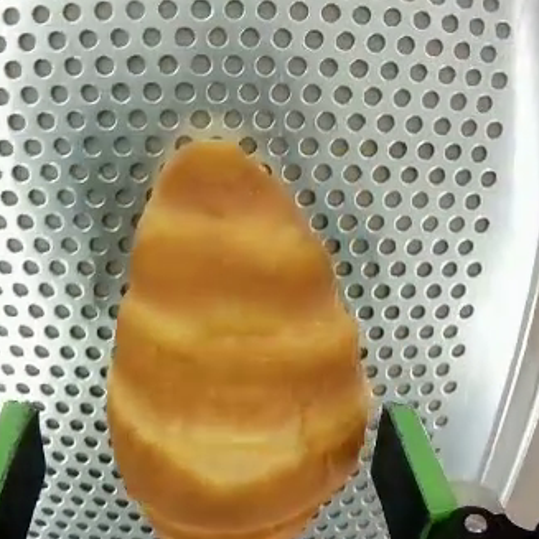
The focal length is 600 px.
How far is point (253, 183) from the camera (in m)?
0.132
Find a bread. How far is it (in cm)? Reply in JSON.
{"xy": [236, 389], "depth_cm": 12.7}
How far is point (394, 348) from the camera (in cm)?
17.6
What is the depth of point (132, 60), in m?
0.148
